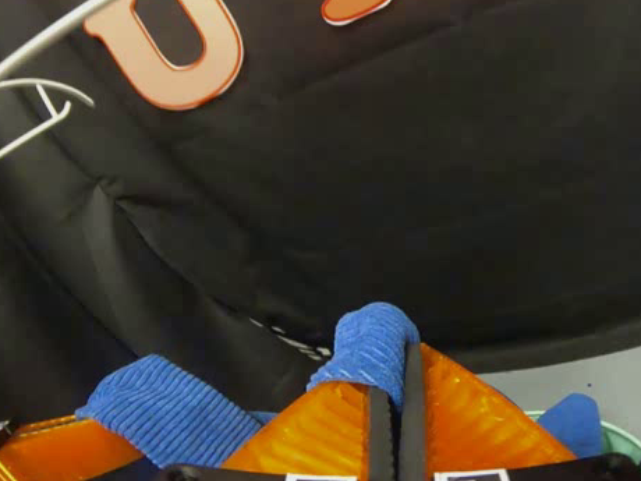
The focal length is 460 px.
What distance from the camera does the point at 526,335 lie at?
105.8cm

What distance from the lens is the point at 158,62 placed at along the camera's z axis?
706mm

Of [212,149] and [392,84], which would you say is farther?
[212,149]

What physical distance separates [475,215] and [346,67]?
0.399 m

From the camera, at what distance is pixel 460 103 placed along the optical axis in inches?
26.41

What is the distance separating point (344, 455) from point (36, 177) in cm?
91.9

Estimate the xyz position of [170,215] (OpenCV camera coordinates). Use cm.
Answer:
(-32.0, -5.0, 91.3)

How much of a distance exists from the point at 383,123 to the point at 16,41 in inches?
28.77

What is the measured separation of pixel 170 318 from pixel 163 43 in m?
0.685

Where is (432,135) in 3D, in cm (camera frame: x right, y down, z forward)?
(19.1, -20.0, 72.1)

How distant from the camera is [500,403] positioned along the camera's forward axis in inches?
4.32

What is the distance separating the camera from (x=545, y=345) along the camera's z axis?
1081mm

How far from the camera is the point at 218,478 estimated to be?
0.079 metres

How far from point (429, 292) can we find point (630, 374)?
0.660 meters

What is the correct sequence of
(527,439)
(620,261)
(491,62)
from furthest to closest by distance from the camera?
(620,261)
(491,62)
(527,439)

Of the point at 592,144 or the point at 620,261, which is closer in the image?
the point at 592,144

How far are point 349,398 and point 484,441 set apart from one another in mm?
41

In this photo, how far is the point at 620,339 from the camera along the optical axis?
1.011 metres

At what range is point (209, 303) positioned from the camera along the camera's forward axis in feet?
3.395

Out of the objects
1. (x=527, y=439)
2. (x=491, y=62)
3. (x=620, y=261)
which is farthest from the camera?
(x=620, y=261)

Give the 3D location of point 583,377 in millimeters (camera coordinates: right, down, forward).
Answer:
(710, 479, 1058)

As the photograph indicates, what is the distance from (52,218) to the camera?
82.8cm

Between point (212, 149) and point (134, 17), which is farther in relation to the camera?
point (212, 149)
